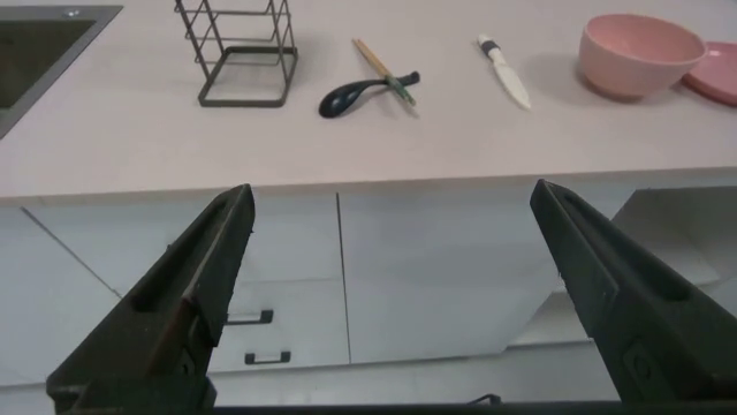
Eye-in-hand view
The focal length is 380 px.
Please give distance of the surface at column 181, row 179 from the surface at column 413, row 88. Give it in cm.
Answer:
approx 33 cm
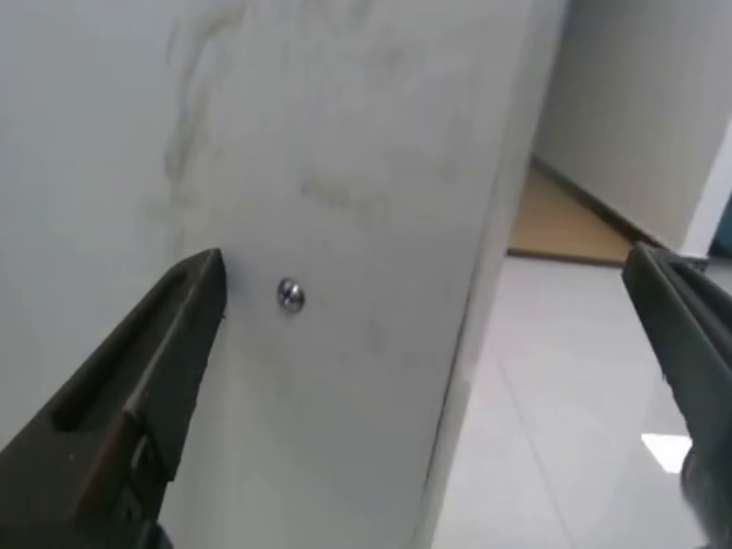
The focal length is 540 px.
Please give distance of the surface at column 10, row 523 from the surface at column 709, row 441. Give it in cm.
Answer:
approx 10 cm
